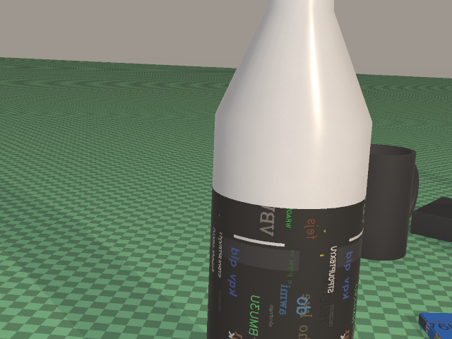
<question>What's the depth to the mug at [389, 202]?
(A) 65.7 cm
(B) 33.0 cm</question>
<answer>A</answer>
<question>Tell me how far into the scene the surface at [304, 312] sits, measured from the camera.
(A) 63.7 cm
(B) 6.1 cm
(C) 29.1 cm
(D) 13.3 cm</question>
<answer>C</answer>
<question>Estimate, in the real 3D scene, the distance from the surface at [304, 312] to the mug at [389, 202].
(A) 9.4 cm
(B) 79.7 cm
(C) 19.1 cm
(D) 39.0 cm</question>
<answer>D</answer>
